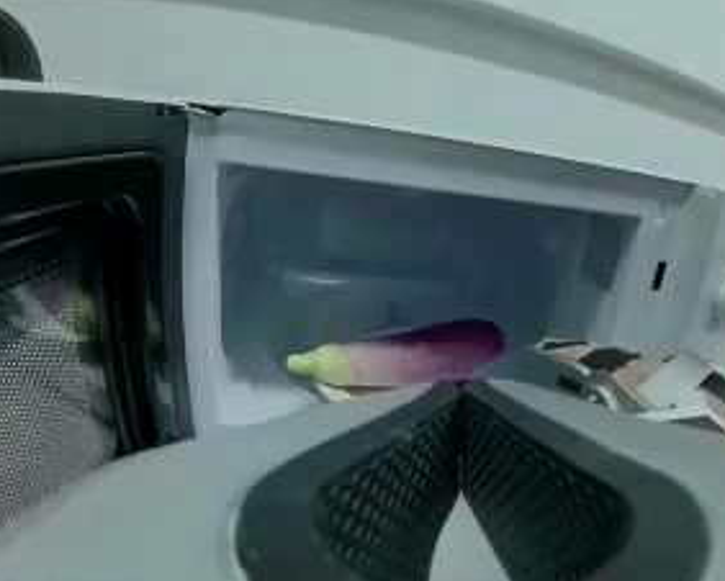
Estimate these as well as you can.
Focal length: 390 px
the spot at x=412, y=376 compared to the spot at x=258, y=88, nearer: the spot at x=412, y=376
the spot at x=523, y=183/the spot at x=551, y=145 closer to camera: the spot at x=523, y=183
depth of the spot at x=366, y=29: 1104 millimetres
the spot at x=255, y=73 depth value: 1153 millimetres
